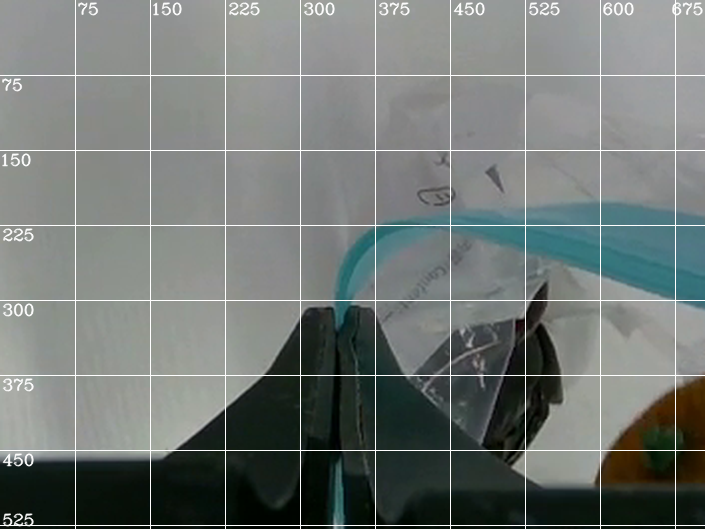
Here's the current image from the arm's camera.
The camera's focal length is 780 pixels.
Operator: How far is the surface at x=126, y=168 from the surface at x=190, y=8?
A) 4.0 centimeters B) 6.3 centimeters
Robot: B
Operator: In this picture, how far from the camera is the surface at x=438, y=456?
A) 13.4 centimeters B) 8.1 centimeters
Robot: B
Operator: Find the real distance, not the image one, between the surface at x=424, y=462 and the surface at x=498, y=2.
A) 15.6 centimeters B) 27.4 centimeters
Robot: B
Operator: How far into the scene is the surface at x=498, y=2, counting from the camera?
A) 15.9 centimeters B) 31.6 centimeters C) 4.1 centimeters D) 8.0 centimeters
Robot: B
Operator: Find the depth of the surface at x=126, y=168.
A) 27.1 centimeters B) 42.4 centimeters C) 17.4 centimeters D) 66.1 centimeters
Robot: A
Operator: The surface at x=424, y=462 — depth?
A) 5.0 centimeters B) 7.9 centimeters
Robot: B
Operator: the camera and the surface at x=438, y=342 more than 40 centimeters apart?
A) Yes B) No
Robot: B
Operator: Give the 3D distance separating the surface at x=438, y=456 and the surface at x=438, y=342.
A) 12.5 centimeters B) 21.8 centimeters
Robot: B
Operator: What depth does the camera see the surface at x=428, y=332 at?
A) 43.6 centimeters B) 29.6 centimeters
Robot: B
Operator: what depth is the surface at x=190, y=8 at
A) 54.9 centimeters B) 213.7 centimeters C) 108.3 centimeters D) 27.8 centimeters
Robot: D
